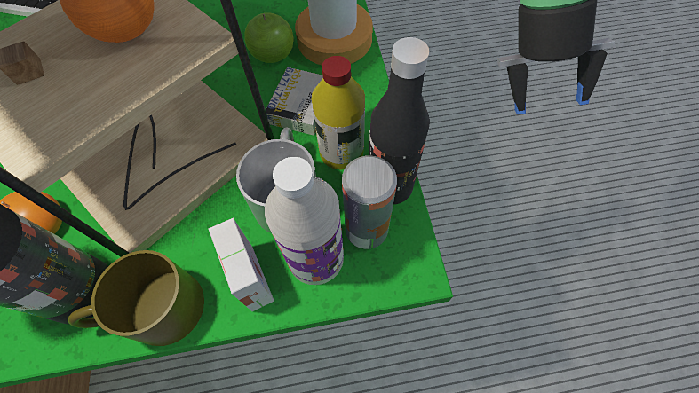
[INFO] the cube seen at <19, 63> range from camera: 14.2in.
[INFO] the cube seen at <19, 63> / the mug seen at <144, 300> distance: 10.5in.
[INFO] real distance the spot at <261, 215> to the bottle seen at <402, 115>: 7.7in.
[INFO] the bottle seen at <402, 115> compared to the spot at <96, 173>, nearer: The bottle seen at <402, 115>.
